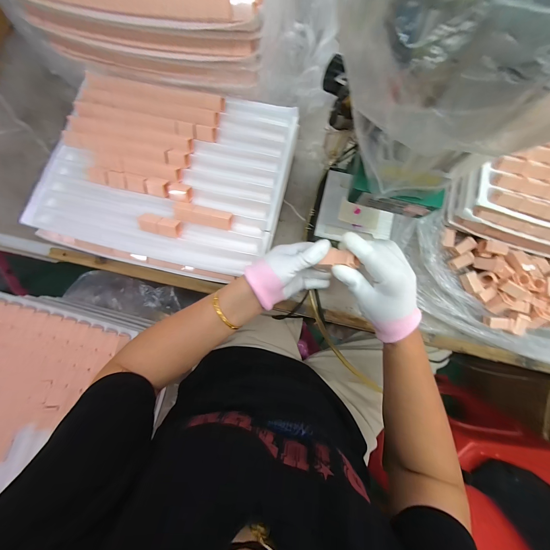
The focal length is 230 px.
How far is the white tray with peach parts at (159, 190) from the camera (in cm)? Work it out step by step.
Edge pixels: (54, 151), (282, 201)
True size ≈ 40.5 cm
Size in pixels = √((282 − 54)² + (201 − 151)²) = 233 px
Depth = focal length × true size ÷ size in pixels = 230 × 40.5 ÷ 233 = 40.0 cm
